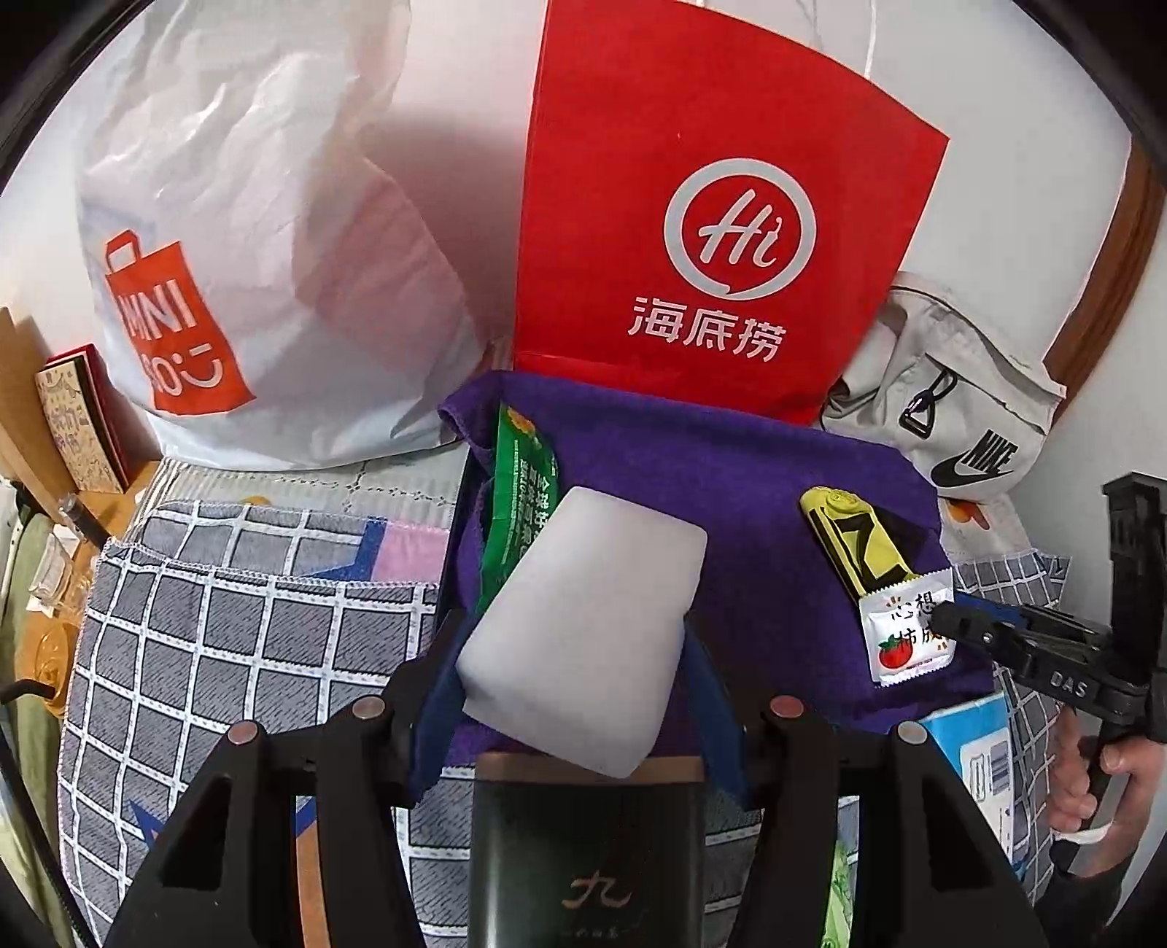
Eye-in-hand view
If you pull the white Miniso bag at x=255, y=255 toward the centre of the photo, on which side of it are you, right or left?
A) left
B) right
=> B)
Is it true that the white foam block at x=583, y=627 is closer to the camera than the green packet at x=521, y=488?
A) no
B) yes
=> B)
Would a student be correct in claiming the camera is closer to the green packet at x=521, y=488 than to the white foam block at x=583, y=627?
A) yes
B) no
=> B)
